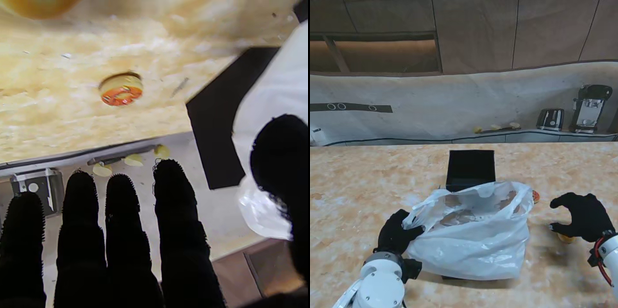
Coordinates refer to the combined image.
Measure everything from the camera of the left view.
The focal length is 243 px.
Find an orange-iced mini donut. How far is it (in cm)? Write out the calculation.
Location: (120, 89)
Endpoints: (100, 95), (142, 84)
Apparent size = √((142 - 100)² + (95 - 84)²) = 43 px
Actual size ≈ 4.8 cm
Distance from the camera = focal length · actual size / apparent size = 243 · 4.8 / 43 = 27.1 cm
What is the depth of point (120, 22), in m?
0.179
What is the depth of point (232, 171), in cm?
32.4
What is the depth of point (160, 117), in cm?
44.6
